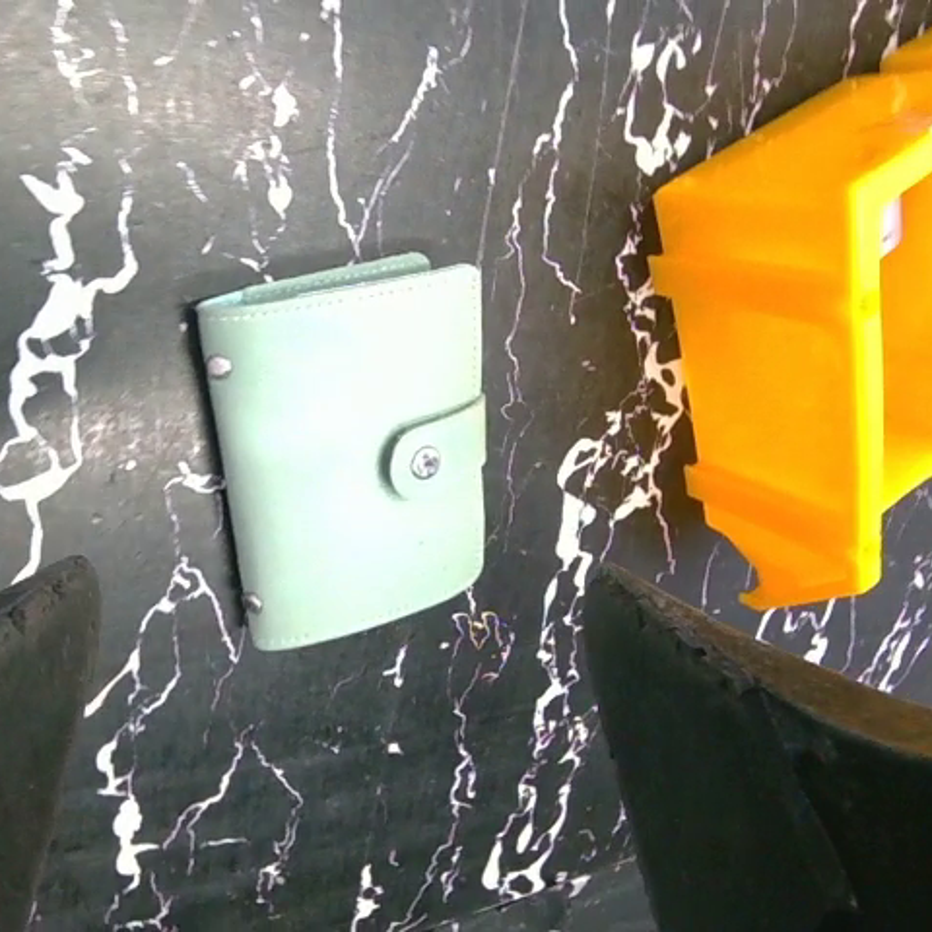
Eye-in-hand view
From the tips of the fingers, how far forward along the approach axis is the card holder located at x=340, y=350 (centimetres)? 8.6
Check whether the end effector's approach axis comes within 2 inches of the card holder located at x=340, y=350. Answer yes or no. Yes.
